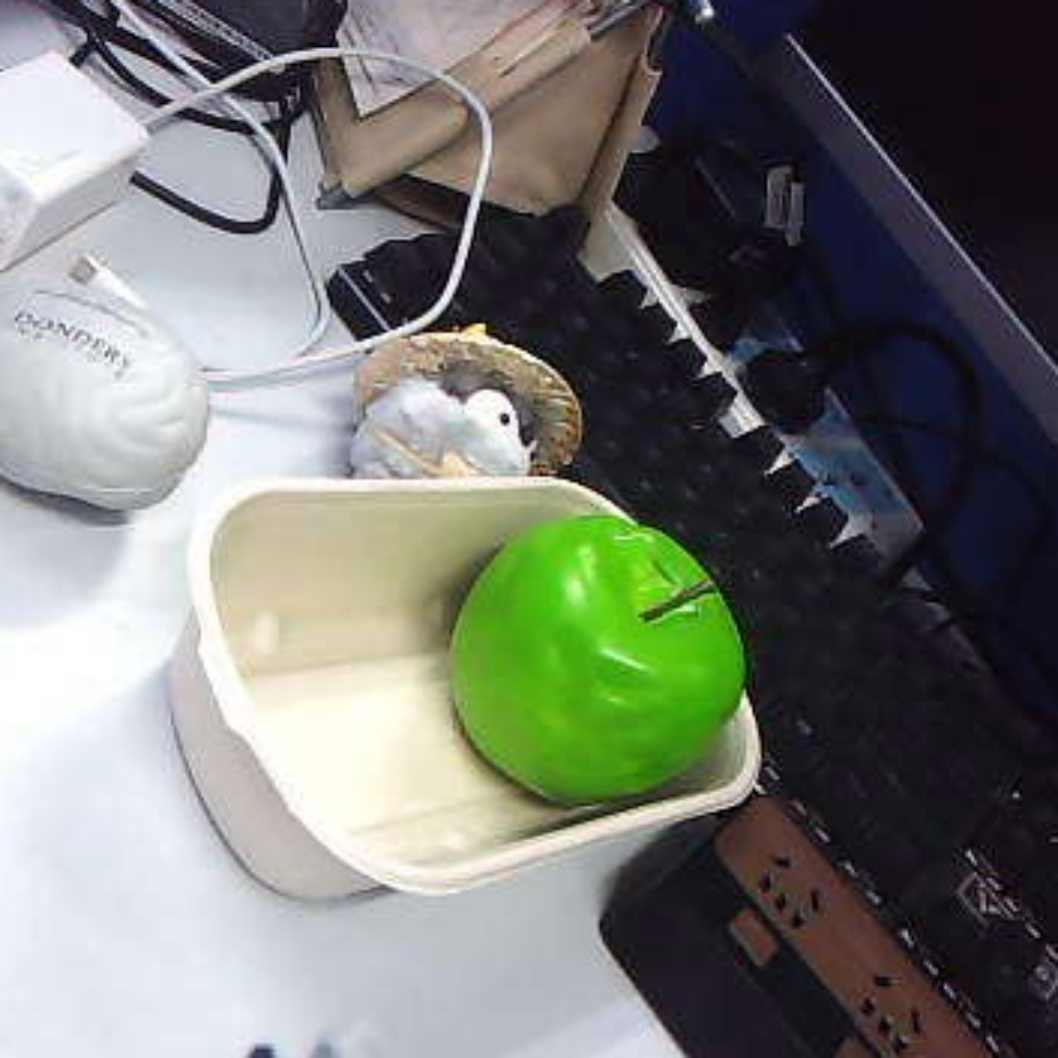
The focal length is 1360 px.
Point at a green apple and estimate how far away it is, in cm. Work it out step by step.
Pixel: (594, 639)
Edge pixels: (491, 761), (694, 557)
Size in the image = √((694 - 491)² + (761 - 557)²) = 288 px
Physical size ≈ 8.4 cm
Depth = focal length · physical size / size in the image = 1360 · 8.4 / 288 = 39.7 cm
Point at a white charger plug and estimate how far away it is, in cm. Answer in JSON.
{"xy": [28, 145], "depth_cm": 40.2}
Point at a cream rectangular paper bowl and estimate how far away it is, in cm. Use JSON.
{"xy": [343, 780], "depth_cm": 36.8}
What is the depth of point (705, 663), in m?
0.372
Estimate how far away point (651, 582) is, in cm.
38.6
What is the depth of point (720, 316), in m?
0.601
